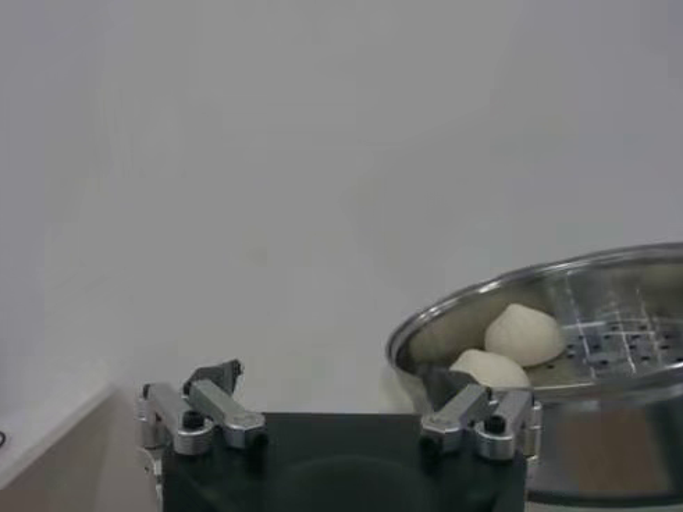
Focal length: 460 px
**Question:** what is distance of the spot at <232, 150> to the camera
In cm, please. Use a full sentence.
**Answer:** Looking through the camera, the spot at <232, 150> is about 66.5 cm away.

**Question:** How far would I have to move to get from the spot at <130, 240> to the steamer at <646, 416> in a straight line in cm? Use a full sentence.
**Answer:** A straight line from the spot at <130, 240> to the steamer at <646, 416> would be 65.1 cm long.

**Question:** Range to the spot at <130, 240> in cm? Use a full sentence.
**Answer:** The spot at <130, 240> sits 67.5 cm from the camera.

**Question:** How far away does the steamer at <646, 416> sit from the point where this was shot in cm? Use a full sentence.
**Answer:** Relative to the camera, the steamer at <646, 416> sits at a depth of 25.8 cm.

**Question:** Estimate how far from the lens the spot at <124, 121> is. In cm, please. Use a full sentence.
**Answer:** The camera sees the spot at <124, 121> at a depth of 65.6 cm.

